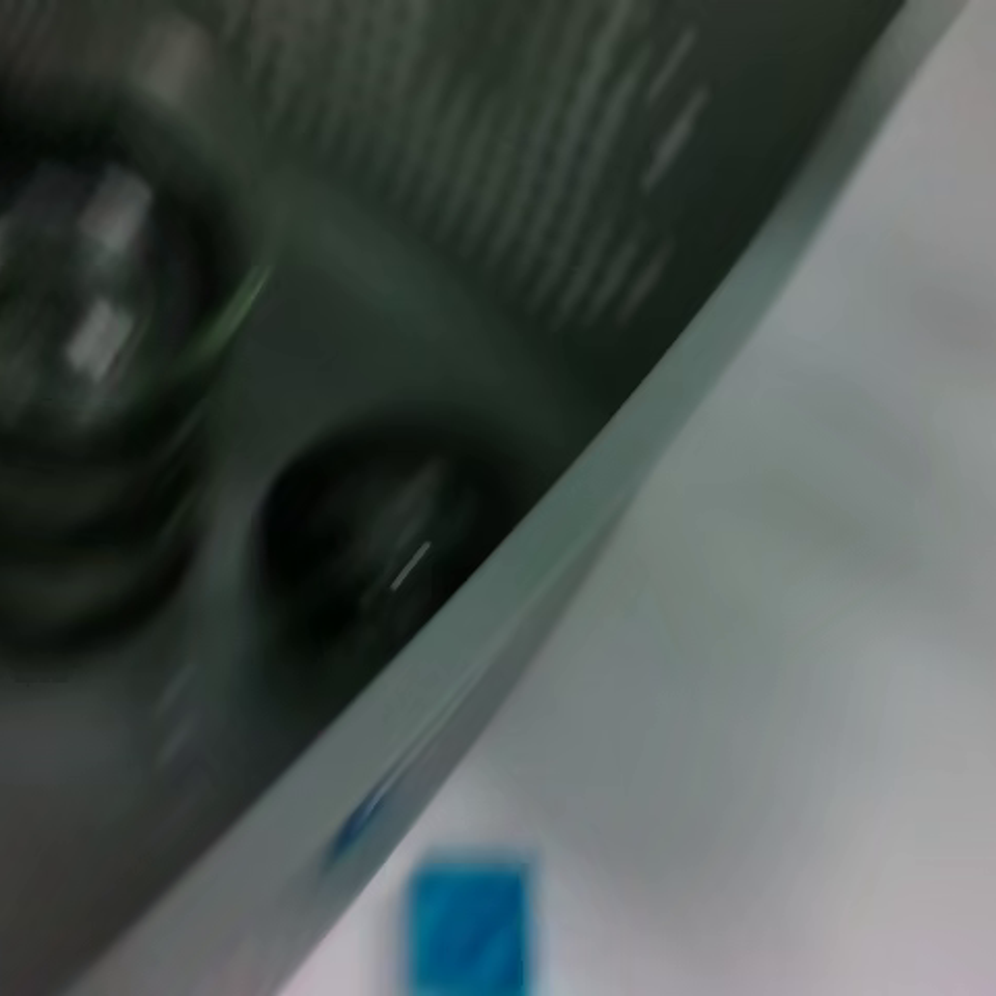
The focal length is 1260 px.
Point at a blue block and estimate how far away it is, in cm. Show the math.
Pixel: (469, 926)
Edges: (403, 923), (532, 923)
Apparent size = 532 - 403 = 129 px
Physical size ≈ 3.3 cm
Distance from the camera = focal length * physical size / apparent size = 1260 * 3.3 / 129 = 32.2 cm
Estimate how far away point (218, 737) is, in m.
0.336
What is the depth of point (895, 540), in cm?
42.5
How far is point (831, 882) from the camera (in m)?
0.356
